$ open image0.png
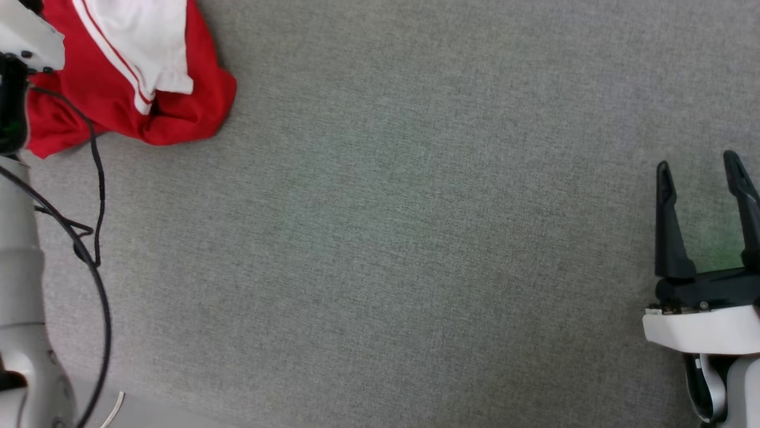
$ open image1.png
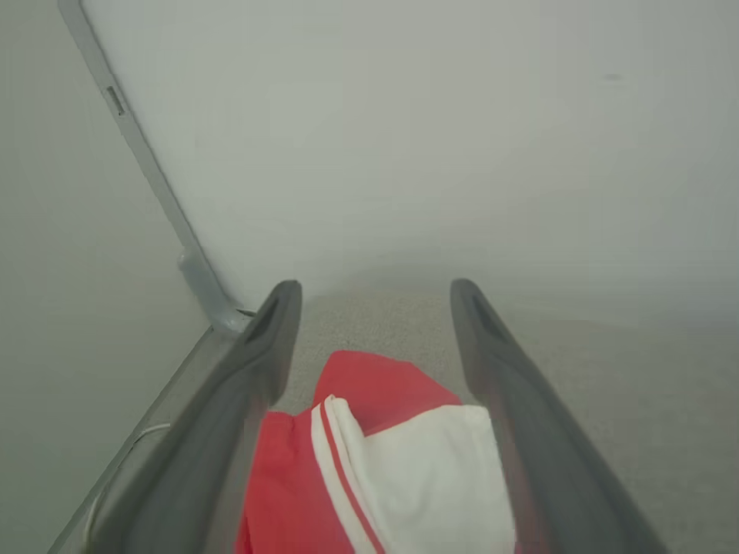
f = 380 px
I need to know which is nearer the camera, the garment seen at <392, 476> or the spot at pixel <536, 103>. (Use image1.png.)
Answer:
the garment seen at <392, 476>
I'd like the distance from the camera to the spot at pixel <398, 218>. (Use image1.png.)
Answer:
532 millimeters
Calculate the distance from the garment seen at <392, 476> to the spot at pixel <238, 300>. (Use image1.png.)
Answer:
717 millimeters
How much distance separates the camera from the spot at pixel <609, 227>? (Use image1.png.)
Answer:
413 millimeters
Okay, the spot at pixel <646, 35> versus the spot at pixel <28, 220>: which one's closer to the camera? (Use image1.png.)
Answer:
the spot at pixel <646, 35>
